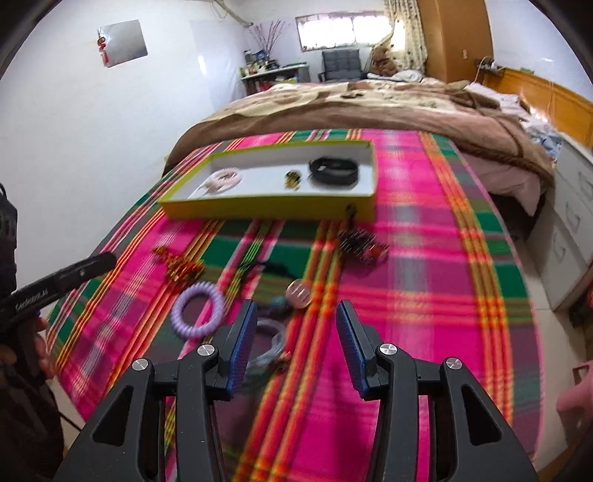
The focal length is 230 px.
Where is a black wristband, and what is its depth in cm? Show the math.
Position in the image: (336, 176)
Edges: (309, 169), (358, 174)
Size in pixels = sqrt((358 - 309)^2 + (174 - 169)^2) = 49 px
True size ≈ 5.9 cm
Distance from the camera = focal length * true size / size in pixels = 230 * 5.9 / 49 = 27.7 cm
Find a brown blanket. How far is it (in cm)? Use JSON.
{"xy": [458, 114], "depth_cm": 62.1}
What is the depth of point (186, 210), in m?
0.27
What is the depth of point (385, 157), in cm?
30.6
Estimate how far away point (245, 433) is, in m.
0.10
